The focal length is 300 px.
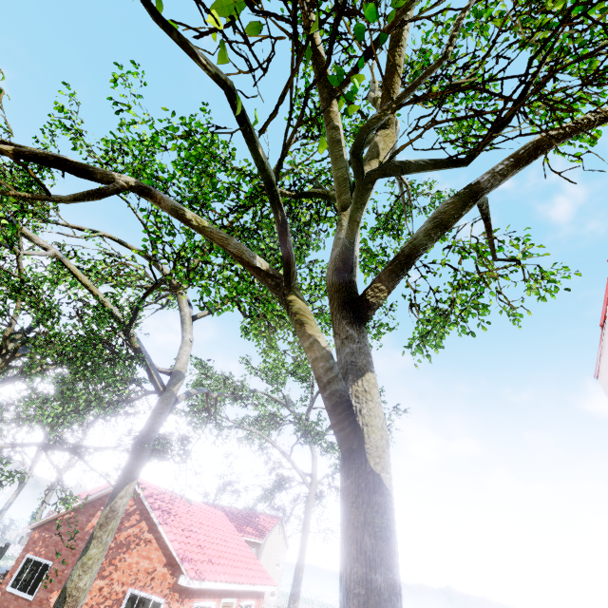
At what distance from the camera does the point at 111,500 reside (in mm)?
10828

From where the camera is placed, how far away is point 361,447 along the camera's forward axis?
10.6 ft

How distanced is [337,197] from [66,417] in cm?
1631

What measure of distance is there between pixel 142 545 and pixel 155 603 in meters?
2.43

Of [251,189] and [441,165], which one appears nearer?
[441,165]

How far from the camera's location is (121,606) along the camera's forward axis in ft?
43.1

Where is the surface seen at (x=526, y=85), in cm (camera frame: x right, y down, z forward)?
(217, -212, 296)

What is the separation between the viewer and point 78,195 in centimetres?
434

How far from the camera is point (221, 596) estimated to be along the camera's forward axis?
51.3ft

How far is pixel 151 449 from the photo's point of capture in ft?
39.7

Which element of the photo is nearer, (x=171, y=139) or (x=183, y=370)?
(x=171, y=139)

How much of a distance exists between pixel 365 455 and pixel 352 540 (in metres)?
0.72

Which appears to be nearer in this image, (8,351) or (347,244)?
(347,244)

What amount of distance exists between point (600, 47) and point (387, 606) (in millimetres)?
4821

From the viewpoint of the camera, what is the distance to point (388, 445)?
3334mm

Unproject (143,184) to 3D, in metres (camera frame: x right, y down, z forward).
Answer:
(-2.46, -1.83, 4.67)

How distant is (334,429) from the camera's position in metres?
3.36

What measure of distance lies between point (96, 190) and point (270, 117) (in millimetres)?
3421

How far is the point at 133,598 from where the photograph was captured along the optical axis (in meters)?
13.2

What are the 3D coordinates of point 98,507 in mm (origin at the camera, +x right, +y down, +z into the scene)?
(-11089, 10987, 16391)

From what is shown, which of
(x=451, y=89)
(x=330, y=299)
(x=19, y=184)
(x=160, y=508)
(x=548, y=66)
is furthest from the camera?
(x=160, y=508)

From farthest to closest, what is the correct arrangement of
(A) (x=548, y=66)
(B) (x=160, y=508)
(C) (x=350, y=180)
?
1. (B) (x=160, y=508)
2. (A) (x=548, y=66)
3. (C) (x=350, y=180)

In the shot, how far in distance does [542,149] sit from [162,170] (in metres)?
9.71
